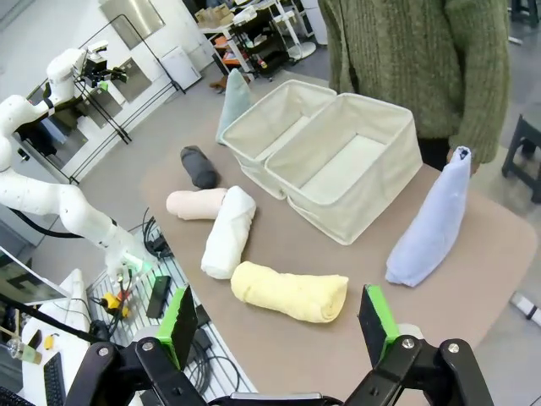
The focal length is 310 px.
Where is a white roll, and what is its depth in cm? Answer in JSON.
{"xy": [226, 241], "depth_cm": 67.4}
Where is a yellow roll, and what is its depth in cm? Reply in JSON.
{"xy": [308, 298], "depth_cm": 50.6}
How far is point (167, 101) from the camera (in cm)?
405.6
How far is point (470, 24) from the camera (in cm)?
38.3
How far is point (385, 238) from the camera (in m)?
0.592
